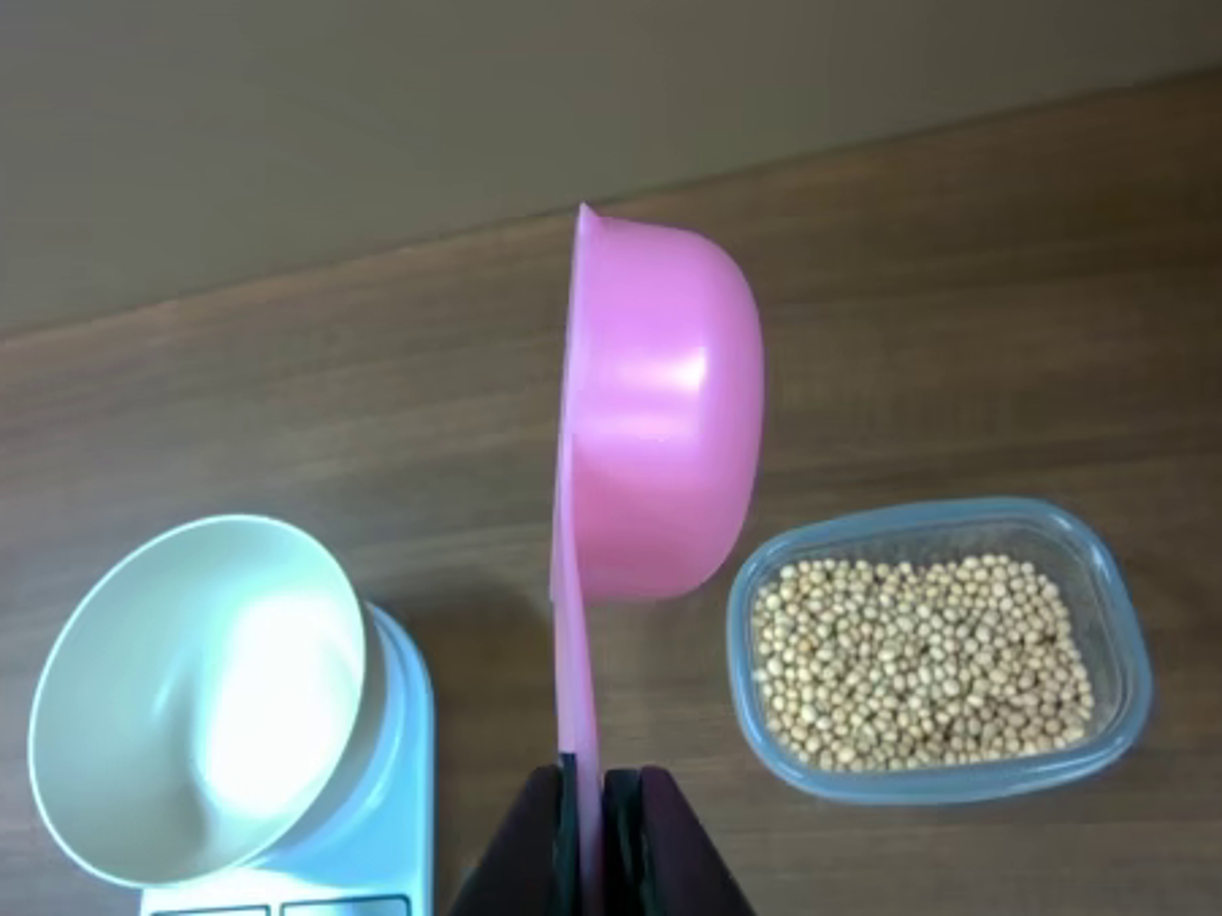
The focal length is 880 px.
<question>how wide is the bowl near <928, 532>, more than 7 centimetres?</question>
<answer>yes</answer>
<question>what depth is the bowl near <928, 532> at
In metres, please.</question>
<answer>0.385</answer>
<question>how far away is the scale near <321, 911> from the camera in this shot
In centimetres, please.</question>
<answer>41.7</answer>
